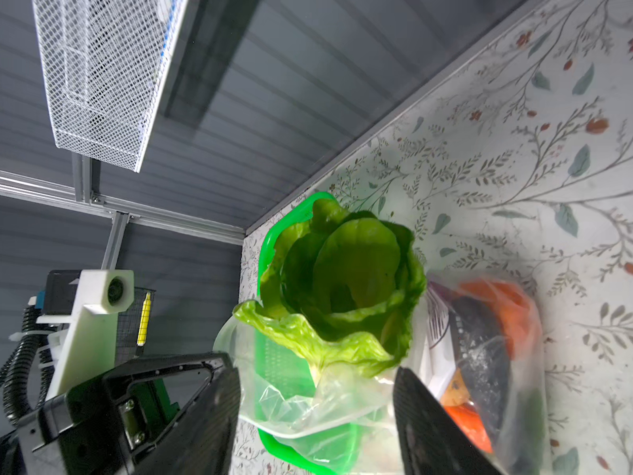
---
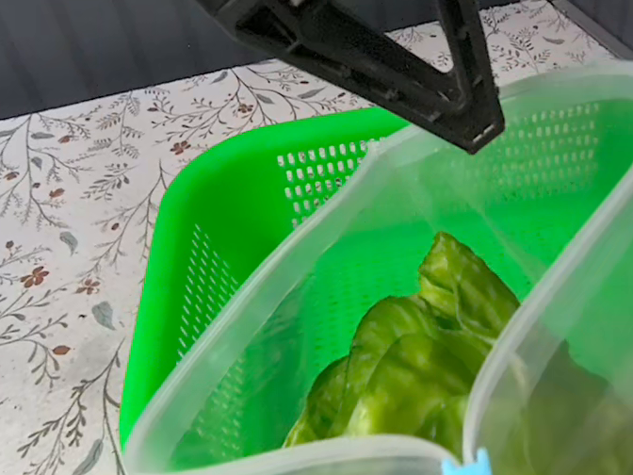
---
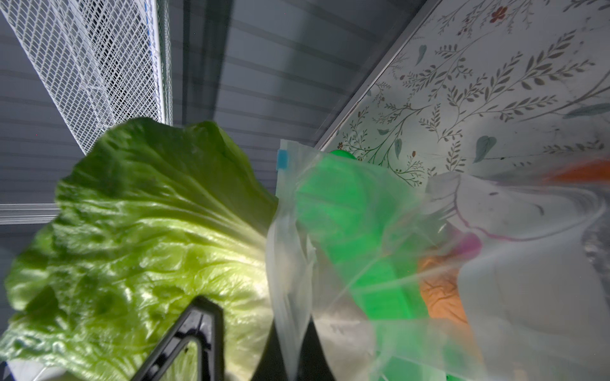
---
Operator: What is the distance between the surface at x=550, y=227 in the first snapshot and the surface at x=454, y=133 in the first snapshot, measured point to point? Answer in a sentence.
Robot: Taking depth into account, the surface at x=550, y=227 in the first snapshot and the surface at x=454, y=133 in the first snapshot are 17.3 cm apart.
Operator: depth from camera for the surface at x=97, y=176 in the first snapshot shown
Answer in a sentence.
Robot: The distance between the lens and the surface at x=97, y=176 in the first snapshot shown is 68.4 cm.
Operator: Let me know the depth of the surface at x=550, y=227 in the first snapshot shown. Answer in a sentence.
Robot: The surface at x=550, y=227 in the first snapshot shown is at a depth of 27.5 cm.
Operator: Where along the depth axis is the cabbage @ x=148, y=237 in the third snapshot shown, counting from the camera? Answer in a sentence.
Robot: The distance between the lens and the cabbage @ x=148, y=237 in the third snapshot shown is 10.5 cm.
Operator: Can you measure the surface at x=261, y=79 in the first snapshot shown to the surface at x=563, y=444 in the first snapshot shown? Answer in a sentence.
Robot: A straight line from the surface at x=261, y=79 in the first snapshot shown to the surface at x=563, y=444 in the first snapshot shown would be 56.7 cm long.
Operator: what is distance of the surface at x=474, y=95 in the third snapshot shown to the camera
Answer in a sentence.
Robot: The surface at x=474, y=95 in the third snapshot shown is at a depth of 26.6 cm.
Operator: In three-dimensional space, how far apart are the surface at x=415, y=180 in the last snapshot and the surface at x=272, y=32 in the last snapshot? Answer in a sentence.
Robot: Measured in 3D, the distance from the surface at x=415, y=180 in the last snapshot to the surface at x=272, y=32 in the last snapshot is 31.6 cm.
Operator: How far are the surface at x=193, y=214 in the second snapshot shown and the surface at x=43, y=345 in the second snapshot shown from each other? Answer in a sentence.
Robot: The Euclidean distance from the surface at x=193, y=214 in the second snapshot shown to the surface at x=43, y=345 in the second snapshot shown measures 15.0 cm.
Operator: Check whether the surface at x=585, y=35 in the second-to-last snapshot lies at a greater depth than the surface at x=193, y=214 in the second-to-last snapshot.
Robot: Yes.
